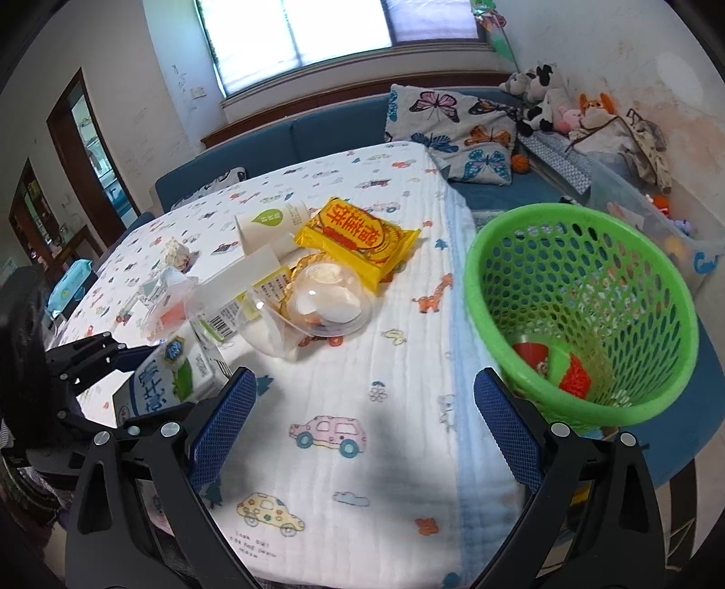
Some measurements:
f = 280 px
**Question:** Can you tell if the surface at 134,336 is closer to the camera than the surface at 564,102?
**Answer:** Yes.

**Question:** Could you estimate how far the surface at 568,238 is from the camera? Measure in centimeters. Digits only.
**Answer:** 29

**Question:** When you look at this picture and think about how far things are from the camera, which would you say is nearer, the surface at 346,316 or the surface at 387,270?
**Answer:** surface at 346,316

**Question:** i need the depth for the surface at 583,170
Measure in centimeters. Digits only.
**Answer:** 64

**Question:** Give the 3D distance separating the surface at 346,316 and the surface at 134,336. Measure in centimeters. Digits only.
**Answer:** 32

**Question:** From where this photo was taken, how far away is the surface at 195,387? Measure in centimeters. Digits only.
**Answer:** 14

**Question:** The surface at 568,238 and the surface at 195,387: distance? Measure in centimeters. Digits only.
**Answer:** 41

